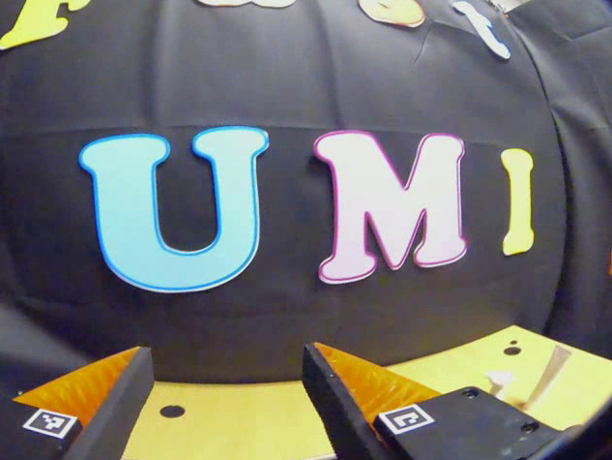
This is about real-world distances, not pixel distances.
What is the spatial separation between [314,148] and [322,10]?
368mm

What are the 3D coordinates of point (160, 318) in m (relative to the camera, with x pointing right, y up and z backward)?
(-0.277, -0.205, -0.553)

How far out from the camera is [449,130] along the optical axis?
611 mm

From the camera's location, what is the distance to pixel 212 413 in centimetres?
54.8

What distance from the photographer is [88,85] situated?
0.427m

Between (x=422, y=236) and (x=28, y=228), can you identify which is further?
(x=422, y=236)

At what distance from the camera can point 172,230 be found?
1.711 ft

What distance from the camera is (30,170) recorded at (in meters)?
0.411

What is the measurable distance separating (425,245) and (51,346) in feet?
2.814

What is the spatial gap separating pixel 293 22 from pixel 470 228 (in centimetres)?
62.4

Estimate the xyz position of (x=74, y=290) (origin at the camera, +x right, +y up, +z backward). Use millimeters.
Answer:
(-444, -148, -486)

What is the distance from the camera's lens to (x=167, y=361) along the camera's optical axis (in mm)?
583

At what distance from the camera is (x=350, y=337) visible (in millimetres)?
646

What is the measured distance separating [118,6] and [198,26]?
21.2cm

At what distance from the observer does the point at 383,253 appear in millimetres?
614

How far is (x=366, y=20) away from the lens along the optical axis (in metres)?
0.551

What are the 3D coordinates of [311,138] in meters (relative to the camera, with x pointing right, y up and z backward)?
(0.015, 0.185, -0.548)

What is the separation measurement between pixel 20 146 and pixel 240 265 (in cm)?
51.5

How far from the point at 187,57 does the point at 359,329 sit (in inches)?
28.30
